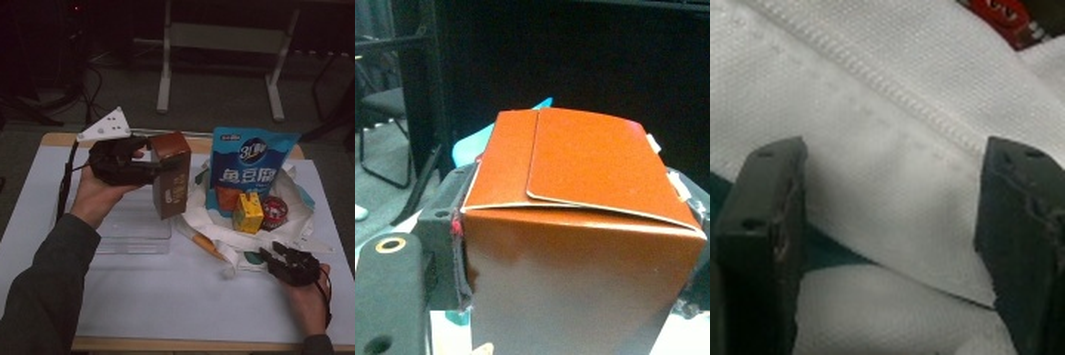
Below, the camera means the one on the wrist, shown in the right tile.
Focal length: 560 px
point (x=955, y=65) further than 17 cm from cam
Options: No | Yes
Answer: No
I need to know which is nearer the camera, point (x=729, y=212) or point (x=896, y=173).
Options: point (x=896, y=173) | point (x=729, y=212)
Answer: point (x=729, y=212)
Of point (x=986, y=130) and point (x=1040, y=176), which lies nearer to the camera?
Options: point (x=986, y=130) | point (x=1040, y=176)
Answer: point (x=1040, y=176)
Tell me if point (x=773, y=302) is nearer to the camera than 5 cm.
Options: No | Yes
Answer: No
